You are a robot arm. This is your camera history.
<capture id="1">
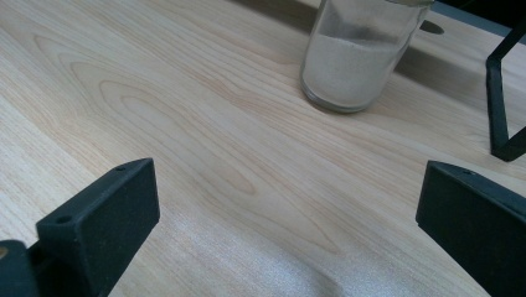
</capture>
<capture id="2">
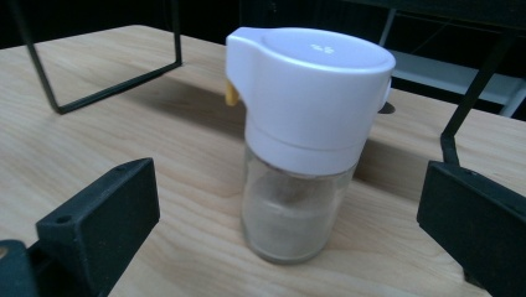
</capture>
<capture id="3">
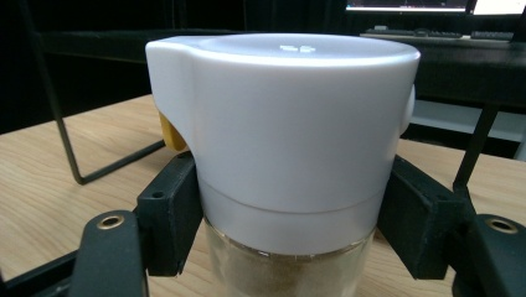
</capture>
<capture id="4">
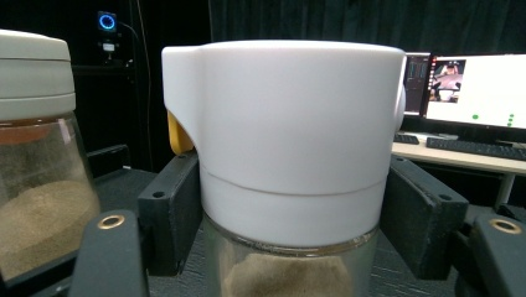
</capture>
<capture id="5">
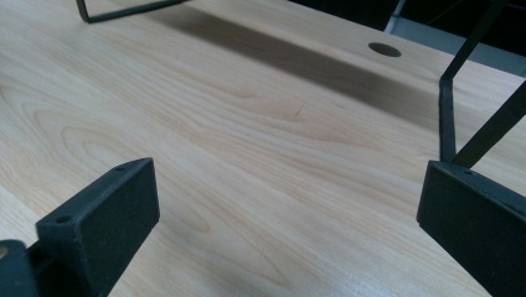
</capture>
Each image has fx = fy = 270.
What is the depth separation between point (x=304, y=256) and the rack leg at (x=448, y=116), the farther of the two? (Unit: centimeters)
around 8.7 cm
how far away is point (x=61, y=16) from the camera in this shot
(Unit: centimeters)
around 23.6 cm
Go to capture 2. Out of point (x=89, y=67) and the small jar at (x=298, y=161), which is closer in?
the small jar at (x=298, y=161)
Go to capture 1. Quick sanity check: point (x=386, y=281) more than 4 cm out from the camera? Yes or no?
yes
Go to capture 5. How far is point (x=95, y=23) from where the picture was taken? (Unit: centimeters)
around 23.8 cm
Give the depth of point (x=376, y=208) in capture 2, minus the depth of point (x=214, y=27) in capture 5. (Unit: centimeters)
-11.5 cm
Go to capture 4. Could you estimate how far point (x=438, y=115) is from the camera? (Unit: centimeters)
around 163.7 cm
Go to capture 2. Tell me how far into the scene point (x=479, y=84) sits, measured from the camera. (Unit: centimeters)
around 18.8 cm
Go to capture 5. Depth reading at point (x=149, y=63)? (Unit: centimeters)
around 19.8 cm
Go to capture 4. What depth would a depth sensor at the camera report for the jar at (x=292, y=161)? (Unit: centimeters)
around 6.5 cm
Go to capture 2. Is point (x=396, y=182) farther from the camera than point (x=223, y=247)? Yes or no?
yes
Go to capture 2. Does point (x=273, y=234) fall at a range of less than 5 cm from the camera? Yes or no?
no
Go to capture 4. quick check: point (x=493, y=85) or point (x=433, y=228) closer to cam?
point (x=433, y=228)
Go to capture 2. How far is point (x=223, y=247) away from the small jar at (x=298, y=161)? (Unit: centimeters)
around 6.3 cm
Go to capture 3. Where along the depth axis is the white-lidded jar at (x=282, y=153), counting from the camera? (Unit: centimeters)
around 6.8 cm
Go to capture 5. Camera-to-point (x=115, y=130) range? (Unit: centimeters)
around 14.2 cm
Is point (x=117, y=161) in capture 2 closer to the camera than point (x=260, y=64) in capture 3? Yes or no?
no
